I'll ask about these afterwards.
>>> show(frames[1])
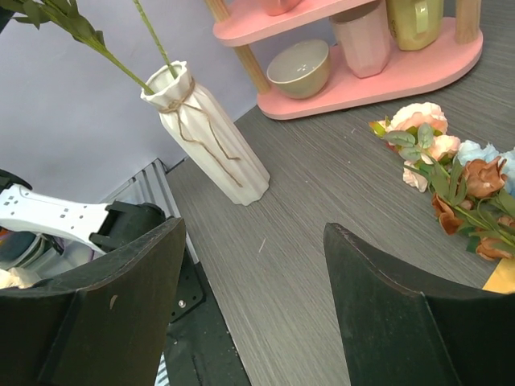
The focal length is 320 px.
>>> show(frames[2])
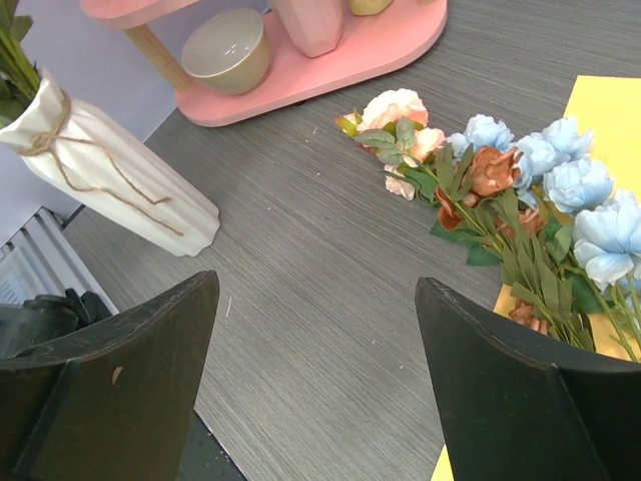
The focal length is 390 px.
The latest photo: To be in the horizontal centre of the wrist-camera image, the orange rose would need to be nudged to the left.
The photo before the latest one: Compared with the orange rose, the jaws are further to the left in the image.
